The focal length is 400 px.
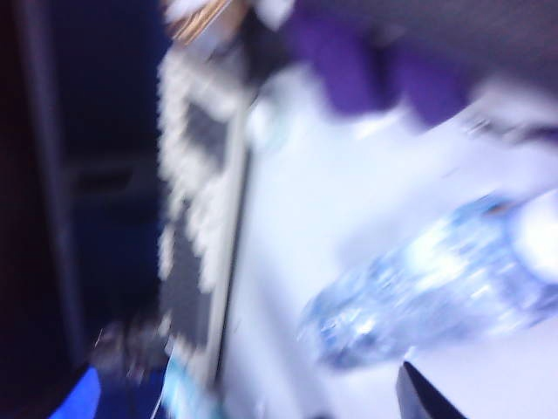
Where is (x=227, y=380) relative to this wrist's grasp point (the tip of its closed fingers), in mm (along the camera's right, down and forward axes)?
(-76, 218, 496)

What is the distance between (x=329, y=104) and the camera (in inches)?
8.56

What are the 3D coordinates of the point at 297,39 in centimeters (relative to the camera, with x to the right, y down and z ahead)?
(0.7, -8.9, 20.9)

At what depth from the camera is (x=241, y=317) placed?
501 millimetres

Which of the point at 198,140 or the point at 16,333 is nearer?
the point at 198,140

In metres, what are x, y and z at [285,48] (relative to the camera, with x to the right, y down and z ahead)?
(0.001, -0.113, 0.282)

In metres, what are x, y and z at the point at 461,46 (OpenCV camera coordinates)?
(0.057, -0.051, 0.127)

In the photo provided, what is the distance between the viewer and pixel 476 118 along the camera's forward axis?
0.609 feet

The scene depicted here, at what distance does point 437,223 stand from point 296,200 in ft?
0.591

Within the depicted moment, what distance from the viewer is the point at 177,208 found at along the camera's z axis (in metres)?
0.482

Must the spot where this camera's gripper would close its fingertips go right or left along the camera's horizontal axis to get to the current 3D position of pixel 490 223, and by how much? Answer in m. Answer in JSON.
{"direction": "right", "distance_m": 0.087}

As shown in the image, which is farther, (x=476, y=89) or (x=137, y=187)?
(x=137, y=187)

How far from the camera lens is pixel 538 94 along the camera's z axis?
11.2 cm

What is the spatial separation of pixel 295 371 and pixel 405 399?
335 mm

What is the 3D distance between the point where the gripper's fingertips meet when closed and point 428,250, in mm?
107

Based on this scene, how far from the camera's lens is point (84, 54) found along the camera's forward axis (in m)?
0.447

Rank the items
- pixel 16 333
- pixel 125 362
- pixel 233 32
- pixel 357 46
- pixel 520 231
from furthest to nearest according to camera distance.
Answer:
pixel 125 362 → pixel 16 333 → pixel 233 32 → pixel 357 46 → pixel 520 231

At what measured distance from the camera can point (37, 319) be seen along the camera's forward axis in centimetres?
47.8

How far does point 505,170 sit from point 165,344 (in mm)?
645

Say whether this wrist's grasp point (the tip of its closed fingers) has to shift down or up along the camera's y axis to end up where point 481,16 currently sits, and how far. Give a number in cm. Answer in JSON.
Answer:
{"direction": "up", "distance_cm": 9.5}

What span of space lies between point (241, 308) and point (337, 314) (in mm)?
287

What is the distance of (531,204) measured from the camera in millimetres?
144

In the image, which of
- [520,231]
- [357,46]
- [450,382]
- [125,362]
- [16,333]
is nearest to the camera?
[520,231]

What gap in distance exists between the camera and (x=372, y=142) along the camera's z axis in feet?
0.836

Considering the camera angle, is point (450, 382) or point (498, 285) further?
point (450, 382)

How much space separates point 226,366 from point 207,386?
0.043 m

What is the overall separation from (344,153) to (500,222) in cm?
14.3
